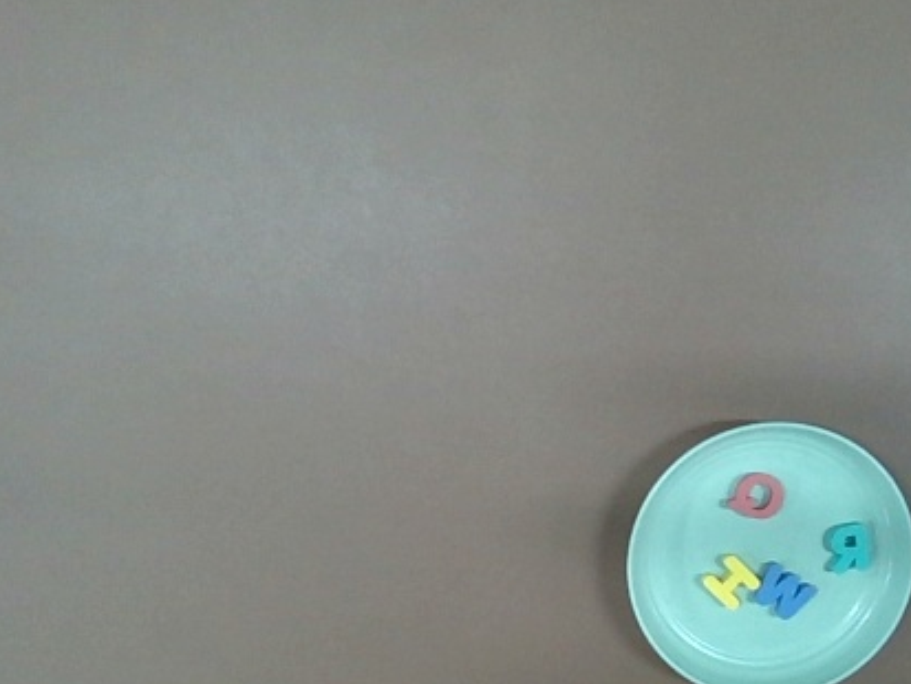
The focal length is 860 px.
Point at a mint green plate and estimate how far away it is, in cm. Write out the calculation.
Pixel: (795, 632)
Edge pixels: (670, 663), (874, 459)
Size in pixels = √((874 - 670)² + (663 - 459)²) = 288 px
True size ≈ 19.9 cm
Depth = focal length × true size / size in pixels = 860 × 19.9 / 288 = 59.4 cm
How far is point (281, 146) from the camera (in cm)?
56.2
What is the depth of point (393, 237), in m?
0.572
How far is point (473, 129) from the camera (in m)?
0.560
